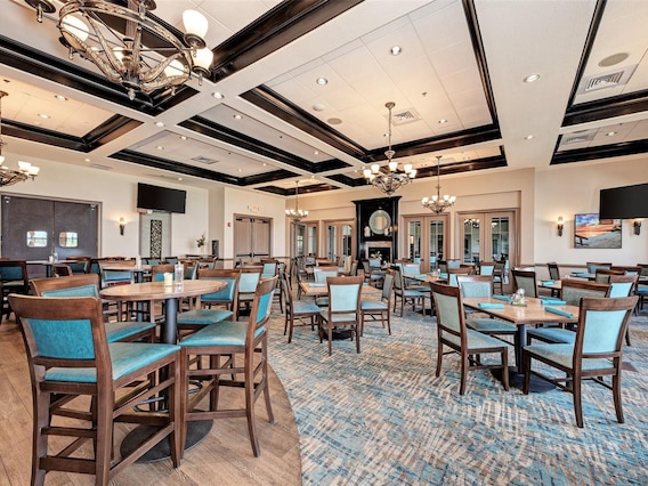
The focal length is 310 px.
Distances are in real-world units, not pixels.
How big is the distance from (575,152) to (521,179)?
1.25 meters

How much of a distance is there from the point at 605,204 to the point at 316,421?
8254 millimetres

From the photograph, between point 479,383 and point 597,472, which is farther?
point 479,383

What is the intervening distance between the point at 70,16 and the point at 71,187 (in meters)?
7.02

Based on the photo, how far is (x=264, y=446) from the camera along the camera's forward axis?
2043 mm

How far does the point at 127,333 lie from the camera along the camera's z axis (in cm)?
231

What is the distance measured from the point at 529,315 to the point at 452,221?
712 cm

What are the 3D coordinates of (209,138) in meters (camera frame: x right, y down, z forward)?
(-2.16, -1.98, 6.03)

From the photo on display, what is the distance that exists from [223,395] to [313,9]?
3.53 metres

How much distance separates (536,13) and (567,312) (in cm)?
258

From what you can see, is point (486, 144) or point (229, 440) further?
point (486, 144)

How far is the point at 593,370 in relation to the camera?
85.7 inches

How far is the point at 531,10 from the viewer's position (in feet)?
8.38

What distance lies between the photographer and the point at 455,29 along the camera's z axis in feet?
10.3

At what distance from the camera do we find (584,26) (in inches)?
107

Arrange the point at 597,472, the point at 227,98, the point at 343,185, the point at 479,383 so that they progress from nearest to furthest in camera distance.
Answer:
the point at 597,472, the point at 479,383, the point at 227,98, the point at 343,185

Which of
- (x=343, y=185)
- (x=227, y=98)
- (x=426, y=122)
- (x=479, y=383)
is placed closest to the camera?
(x=479, y=383)

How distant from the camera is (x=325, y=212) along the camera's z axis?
1242cm

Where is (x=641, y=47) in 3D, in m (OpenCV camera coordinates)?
(3.58, -2.20, 3.32)

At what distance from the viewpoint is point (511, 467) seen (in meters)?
1.80

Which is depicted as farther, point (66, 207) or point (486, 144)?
point (66, 207)

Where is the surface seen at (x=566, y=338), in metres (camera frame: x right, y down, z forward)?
(2.19, 0.86, 2.70)

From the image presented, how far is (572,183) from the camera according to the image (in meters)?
7.52
